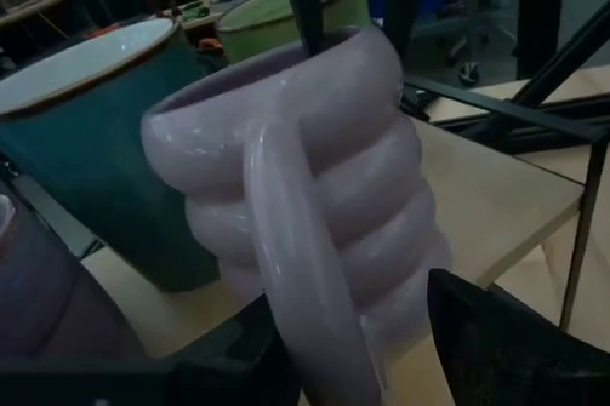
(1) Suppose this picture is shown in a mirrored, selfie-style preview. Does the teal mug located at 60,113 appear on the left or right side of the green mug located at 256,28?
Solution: Right
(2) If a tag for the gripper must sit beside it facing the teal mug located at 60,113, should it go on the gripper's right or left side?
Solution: Left
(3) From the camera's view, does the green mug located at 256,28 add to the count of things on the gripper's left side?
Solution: Yes
